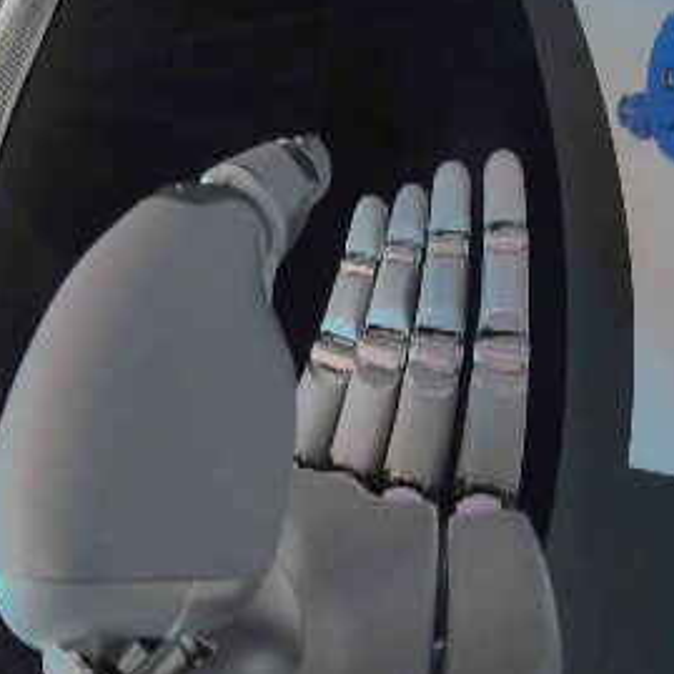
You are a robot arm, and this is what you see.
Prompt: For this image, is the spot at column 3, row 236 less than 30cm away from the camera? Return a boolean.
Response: False

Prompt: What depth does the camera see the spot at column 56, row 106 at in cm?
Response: Approximately 65.3cm

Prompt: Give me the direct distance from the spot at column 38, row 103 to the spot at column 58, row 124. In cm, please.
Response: Approximately 20.5cm

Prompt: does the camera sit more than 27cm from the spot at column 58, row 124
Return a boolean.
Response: True

